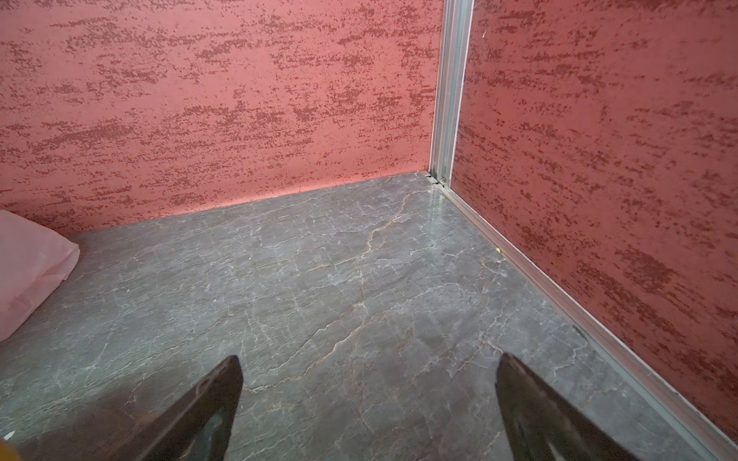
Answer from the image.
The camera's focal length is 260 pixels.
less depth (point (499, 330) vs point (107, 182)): point (499, 330)
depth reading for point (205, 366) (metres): 0.218
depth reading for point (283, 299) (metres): 0.269
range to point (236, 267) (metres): 0.311
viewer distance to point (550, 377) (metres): 0.195
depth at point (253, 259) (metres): 0.319
